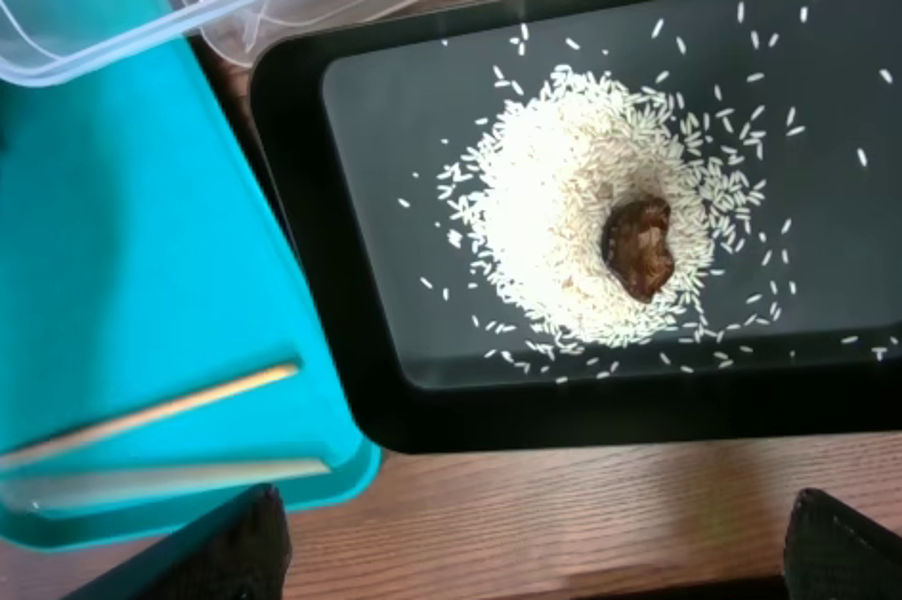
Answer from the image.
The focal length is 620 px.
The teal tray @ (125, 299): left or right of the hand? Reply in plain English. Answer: For the teal tray, it's left.
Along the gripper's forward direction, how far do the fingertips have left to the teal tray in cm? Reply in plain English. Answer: About 22.4 cm.
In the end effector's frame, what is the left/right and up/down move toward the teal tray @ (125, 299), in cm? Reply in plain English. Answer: Move the gripper 22.0 cm left and 6.8 cm down.
